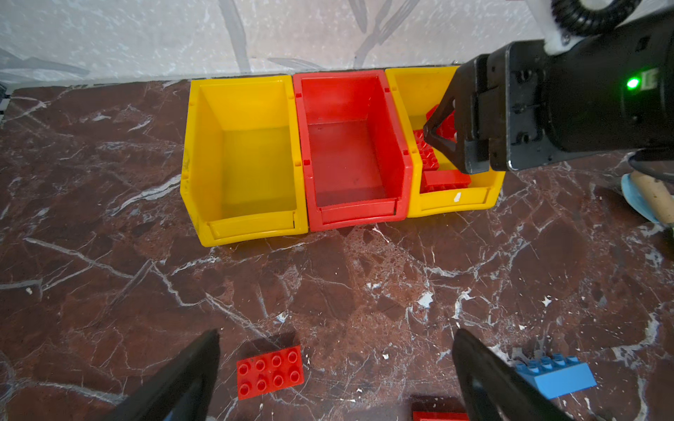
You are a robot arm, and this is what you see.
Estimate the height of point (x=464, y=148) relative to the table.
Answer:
16.5 centimetres
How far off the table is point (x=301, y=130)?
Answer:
8.0 centimetres
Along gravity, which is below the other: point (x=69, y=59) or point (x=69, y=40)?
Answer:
point (x=69, y=59)
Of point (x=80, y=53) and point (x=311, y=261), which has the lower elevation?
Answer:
point (x=311, y=261)
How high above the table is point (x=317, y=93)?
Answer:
5.9 centimetres
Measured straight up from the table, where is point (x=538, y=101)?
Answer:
20.1 centimetres
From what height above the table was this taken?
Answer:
29.8 centimetres
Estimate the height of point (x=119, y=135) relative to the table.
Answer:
0.0 centimetres
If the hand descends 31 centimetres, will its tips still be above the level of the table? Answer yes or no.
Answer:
no
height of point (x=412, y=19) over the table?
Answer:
5.6 centimetres
